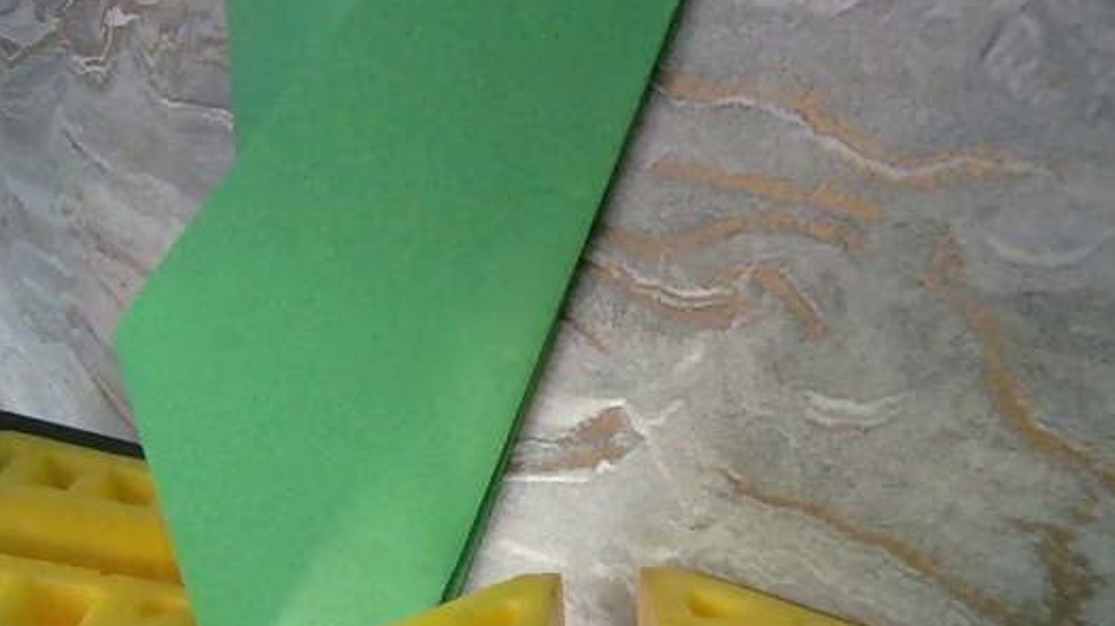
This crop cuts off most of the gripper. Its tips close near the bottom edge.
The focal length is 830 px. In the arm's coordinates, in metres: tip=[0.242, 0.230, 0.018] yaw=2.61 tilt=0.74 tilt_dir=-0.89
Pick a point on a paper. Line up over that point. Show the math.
Paper: pixel (423, 168)
Where the gripper would land: (626, 594)
Gap right in the picture ≈ -0.026 m
Gap up in the picture ≈ 0.050 m
Picture right, in the arm's axes = (cos(yaw), sin(yaw)) = (cos(2.61), sin(2.61)) = (-0.862, 0.507)
Picture up, in the arm's axes = (-sin(yaw), cos(yaw)) = (-0.507, -0.862)
Move = gap right × picture right + gap up × picture up = -0.026 × (-0.862, 0.507) + 0.050 × (-0.507, -0.862) = (-0.003, -0.056) m
Goal = tip + move = (0.242, 0.230) + (-0.003, -0.056) = (0.239, 0.174) m
Length of the move = √((-0.003)² + (-0.056)²) = 0.056 m
Lined up before the move (within 0.02 m)? 0.056 ≥ 0.02, so no
